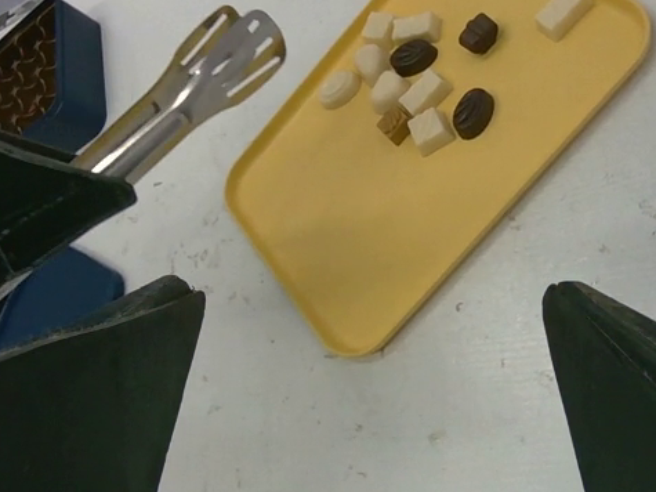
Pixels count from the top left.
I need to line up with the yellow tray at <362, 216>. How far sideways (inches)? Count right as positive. -0.4
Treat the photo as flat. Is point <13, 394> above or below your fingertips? below
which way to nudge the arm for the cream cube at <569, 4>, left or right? right
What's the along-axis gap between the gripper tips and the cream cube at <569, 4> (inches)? 11.0
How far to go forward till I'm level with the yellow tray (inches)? 8.1
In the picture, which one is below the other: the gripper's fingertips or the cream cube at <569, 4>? the gripper's fingertips
